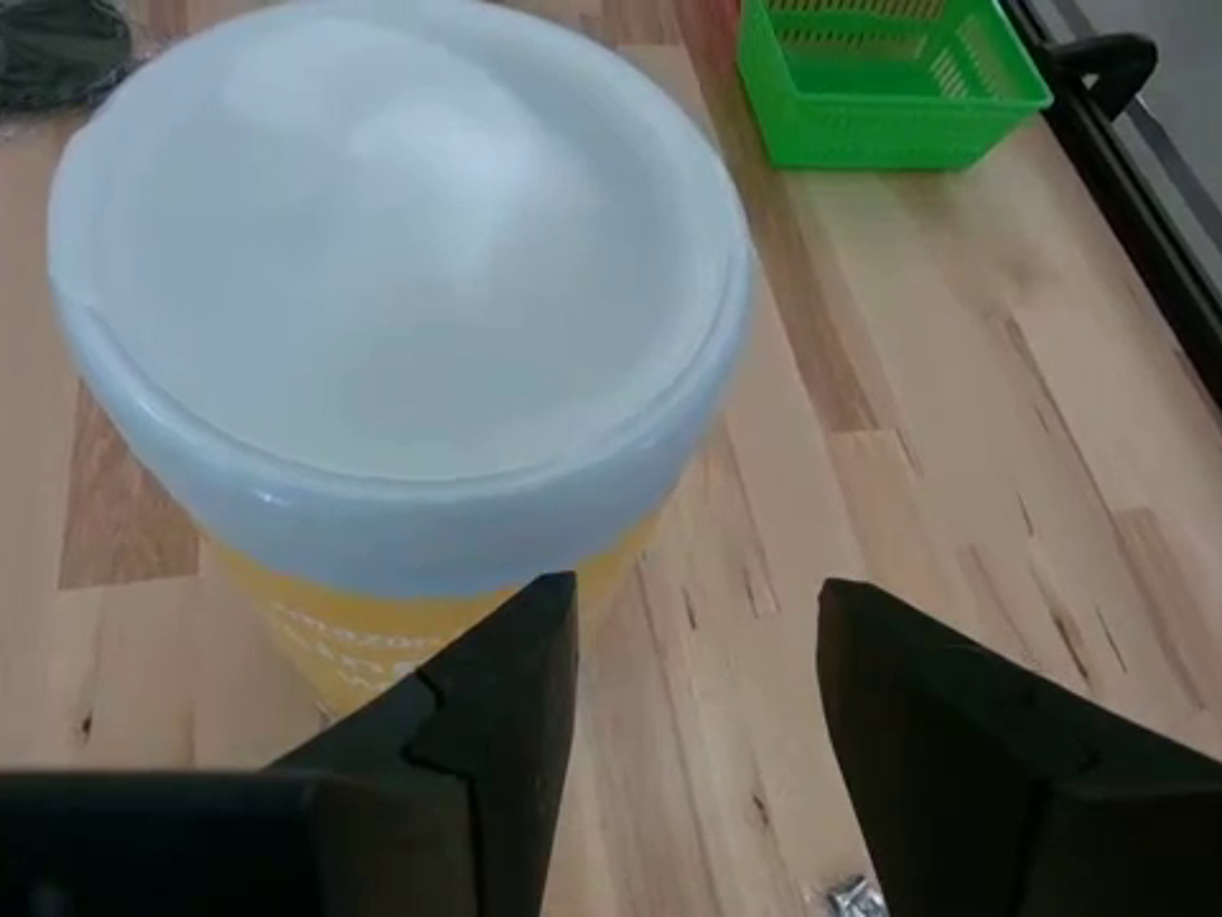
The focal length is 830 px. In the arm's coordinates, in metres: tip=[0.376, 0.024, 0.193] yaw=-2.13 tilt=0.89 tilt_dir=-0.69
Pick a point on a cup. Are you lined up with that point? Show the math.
Cup: at (403, 281)
Going straight down, the gripper lands at: (555, 809)
Gap right in the picture: about -0.044 m
Gap up in the picture: about 0.044 m
Picture right, in the arm's axes = (cos(yaw), sin(yaw)) = (cos(-2.13), sin(-2.13)) = (-0.531, -0.848)
Picture up, in the arm's axes = (-sin(yaw), cos(yaw)) = (0.848, -0.531)
Move = gap right * picture right + gap up * picture up = -0.044 * (-0.531, -0.848) + 0.044 * (0.848, -0.531) = (0.061, 0.014) m
New position = tip + move = (0.376, 0.024) + (0.061, 0.014) = (0.437, 0.038) m
Distance to move = sqrt(0.061^2 + 0.014^2) = 0.063 m
Lined up (within 0.02 m)? 0.063 >= 0.02, so no
